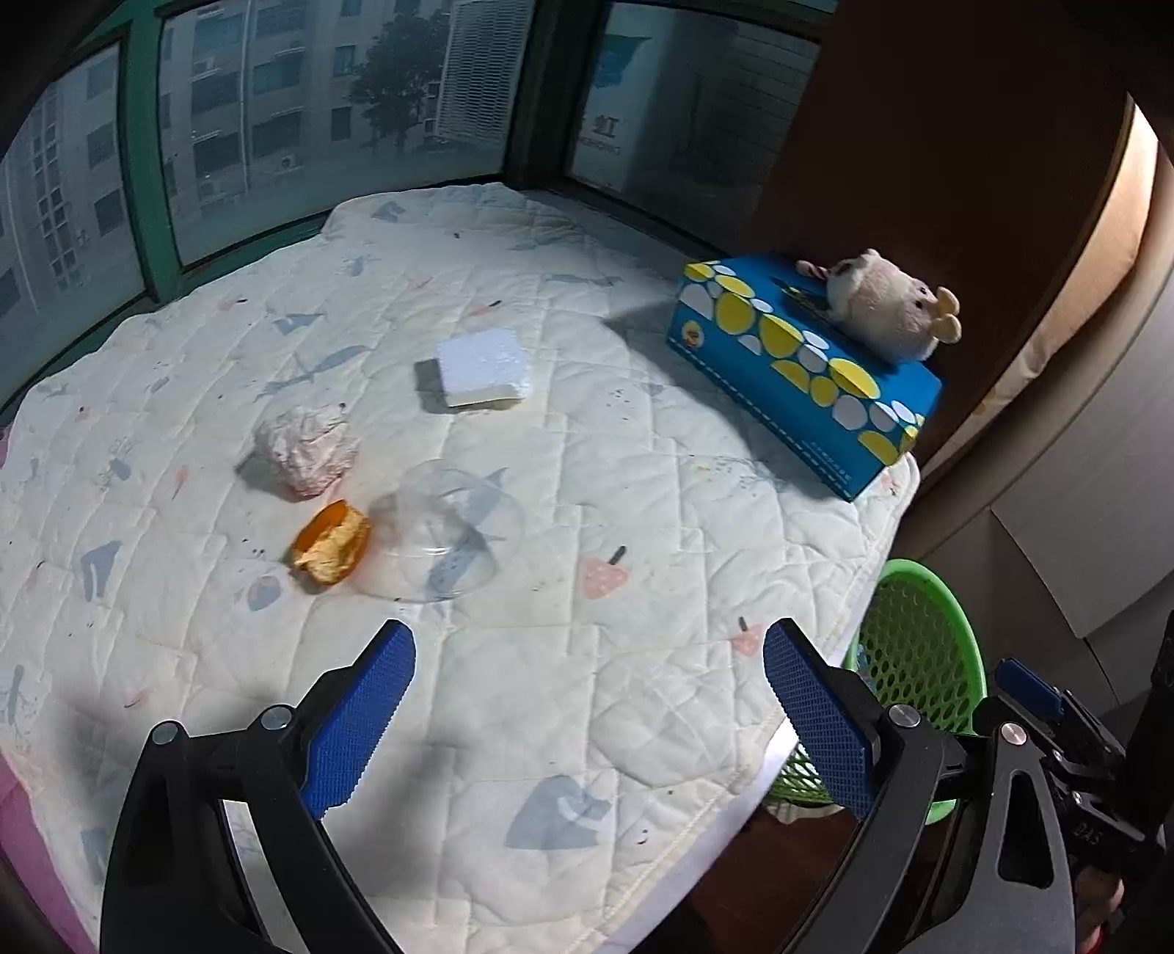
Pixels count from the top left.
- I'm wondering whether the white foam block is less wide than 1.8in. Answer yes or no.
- no
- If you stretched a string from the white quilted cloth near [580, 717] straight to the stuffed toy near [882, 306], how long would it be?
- approx. 13.4in
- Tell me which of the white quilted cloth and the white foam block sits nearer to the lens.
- the white quilted cloth
